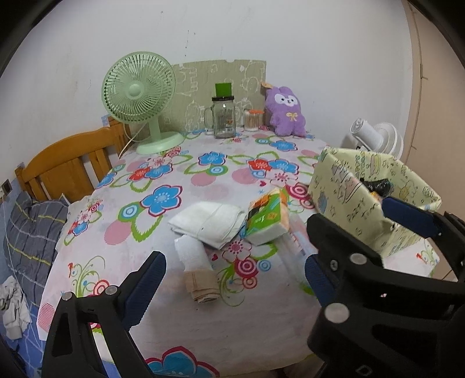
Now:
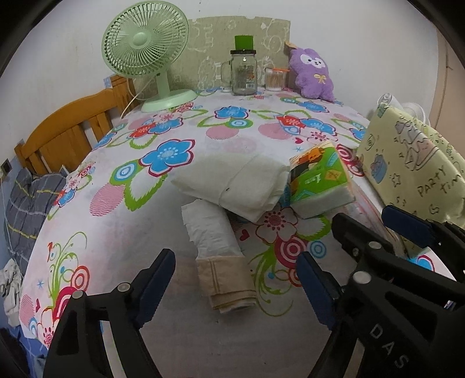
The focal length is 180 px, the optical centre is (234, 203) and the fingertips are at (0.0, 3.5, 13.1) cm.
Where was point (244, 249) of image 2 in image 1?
[214, 266]
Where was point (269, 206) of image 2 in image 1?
[228, 238]
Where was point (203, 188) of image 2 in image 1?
[187, 227]
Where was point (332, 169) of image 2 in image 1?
[272, 211]
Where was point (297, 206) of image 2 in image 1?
[250, 237]
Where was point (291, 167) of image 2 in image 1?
[249, 210]
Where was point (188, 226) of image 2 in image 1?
[178, 252]
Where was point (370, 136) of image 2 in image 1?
[316, 177]
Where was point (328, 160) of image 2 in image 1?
[271, 205]
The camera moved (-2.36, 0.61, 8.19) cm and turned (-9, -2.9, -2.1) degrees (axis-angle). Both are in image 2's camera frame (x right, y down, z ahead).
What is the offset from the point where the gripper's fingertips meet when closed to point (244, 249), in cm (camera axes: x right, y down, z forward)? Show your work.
Same point in image 1: (214, 266)
Lens distortion: too large to triangulate
Depth ≈ 13.8 cm
Right of the camera = (x - centre x) · depth / focal length = (244 - 234) · 13.8 / 180 = 0.8 cm
Down from the camera = (y - centre y) · depth / focal length = (249 - 203) · 13.8 / 180 = 3.5 cm
Offset = (right, down, depth) - fingertips = (0.8, 3.5, 13.8) - (0.0, 3.5, 13.1) = (0.8, 0.0, 0.7) cm
Would the fingertips close on that exact spot? maybe
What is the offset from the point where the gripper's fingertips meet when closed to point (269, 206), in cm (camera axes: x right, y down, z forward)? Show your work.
Same point in image 1: (228, 238)
Lens distortion: small
Without the rotation = (228, 238) rotated by (9, 2.9, 2.1) degrees = (236, 209)
Parallax in x = 236 - 269 = -33 px
Pixels from centre = 236 - 234 = 2 px
Depth = (focal length · move right - pixels from centre · move ahead) / parallax = (180 · (-2.36) - 2 · 8.19) / (-33) = (-424.8 - 16.38) / (-33) = -441.18 / (-33) = 13.4 cm
Right of the camera = (x - centre x) · depth / focal length = (269 - 234) · 13.4 / 180 = 2.6 cm
Down from the camera = (y - centre y) · depth / focal length = (206 - 203) · 13.4 / 180 = 0.2 cm
Offset = (right, down, depth) - fingertips = (2.6, 0.2, 13.4) - (0.0, 3.5, 13.1) = (2.6, -3.3, 0.3) cm
Would the fingertips close on that exact spot? no
